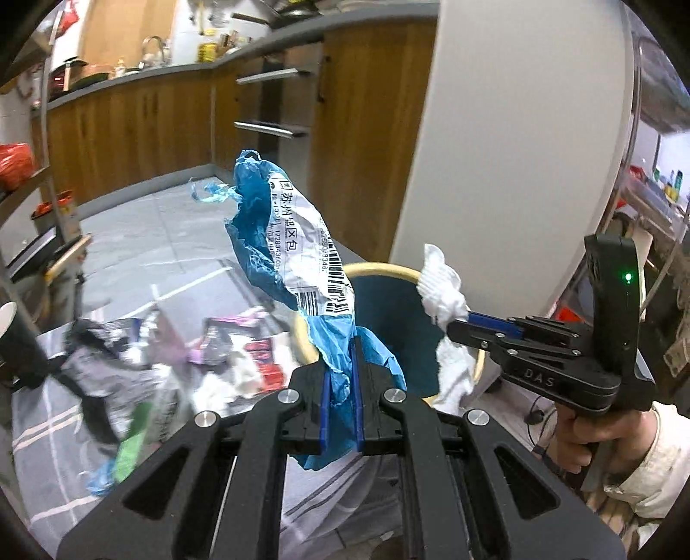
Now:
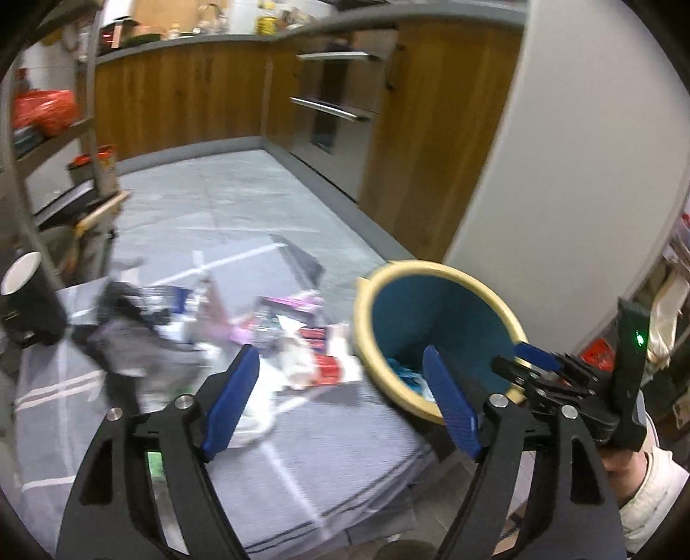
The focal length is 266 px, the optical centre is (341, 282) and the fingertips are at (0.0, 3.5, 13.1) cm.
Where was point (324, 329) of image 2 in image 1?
[268, 340]
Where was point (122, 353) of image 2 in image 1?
[89, 377]
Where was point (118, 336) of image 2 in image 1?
[83, 362]
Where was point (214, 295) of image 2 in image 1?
[165, 321]
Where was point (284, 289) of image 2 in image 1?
[233, 309]
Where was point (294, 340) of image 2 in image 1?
[239, 354]
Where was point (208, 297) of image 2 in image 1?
[156, 324]
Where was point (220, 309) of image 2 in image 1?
[172, 333]
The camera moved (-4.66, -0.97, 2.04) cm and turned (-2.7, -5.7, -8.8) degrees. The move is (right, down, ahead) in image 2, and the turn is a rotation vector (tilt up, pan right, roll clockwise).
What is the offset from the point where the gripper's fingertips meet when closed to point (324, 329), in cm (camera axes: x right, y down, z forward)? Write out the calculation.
Match in image 1: (268, 340)
Lens distortion: too large to triangulate
Estimated depth ≈ 29.0 cm
Right of the camera = (x − centre x) × depth ÷ focal length = (324 − 341) × 29.0 ÷ 266 = -1.9 cm
Down from the camera = (y − centre y) × depth ÷ focal length = (329 − 282) × 29.0 ÷ 266 = 5.1 cm
From the fingertips = (right, down, depth) − fingertips = (-1.9, 5.1, 29.0) − (0.0, 3.5, 13.1) = (-1.9, 1.6, 15.9) cm
If I closed now, would that point be between the fingertips? no
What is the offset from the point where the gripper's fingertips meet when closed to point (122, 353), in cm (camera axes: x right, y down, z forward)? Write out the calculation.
Match in image 1: (89, 377)
Lens distortion: too large to triangulate
Estimated depth ≈ 13.1 cm
Right of the camera ≈ -15.0 cm
Down from the camera ≈ 4.8 cm
From the fingertips = (right, down, depth) − fingertips = (-15.0, 4.8, 13.1) − (0.0, 3.5, 13.1) = (-15.0, 1.3, 0.0) cm
If I closed now, would that point be between the fingertips? no
